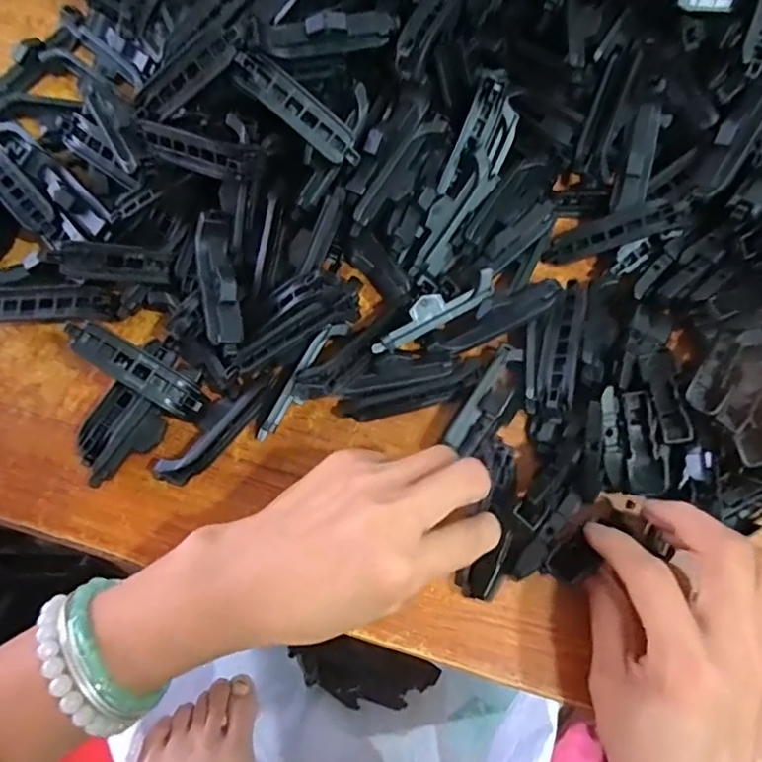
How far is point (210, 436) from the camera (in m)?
0.290
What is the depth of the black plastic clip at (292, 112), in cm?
29.1
